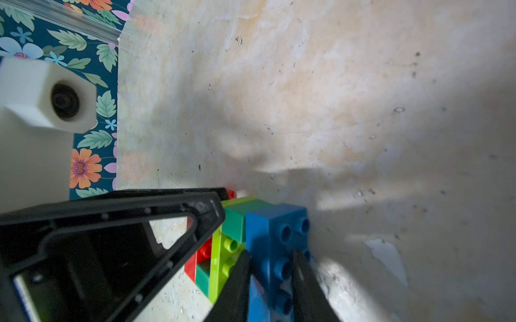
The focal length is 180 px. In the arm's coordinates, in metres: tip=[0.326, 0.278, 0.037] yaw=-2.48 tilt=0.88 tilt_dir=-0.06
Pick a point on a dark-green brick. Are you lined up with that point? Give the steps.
Dark-green brick: at (236, 223)
Going straight down, the gripper lands at: (267, 259)
Gap right in the image ~ -0.018 m
Gap up in the image ~ 0.016 m
Image right, in the arm's axes = (cos(yaw), sin(yaw)) = (cos(-2.48), sin(-2.48)) = (-0.789, -0.614)
Image up, in the arm's axes = (-sin(yaw), cos(yaw)) = (0.614, -0.789)
Move = gap right * image right + gap up * image up = -0.018 * (-0.789, -0.614) + 0.016 * (0.614, -0.789) = (0.024, -0.002) m
Goal = tip + move = (0.326, 0.278) + (0.024, -0.002) = (0.350, 0.276) m
Length of the move = sqrt(0.024**2 + (-0.002)**2) = 0.024 m
Lined up (within 0.02 m)? 0.024 >= 0.02, so no
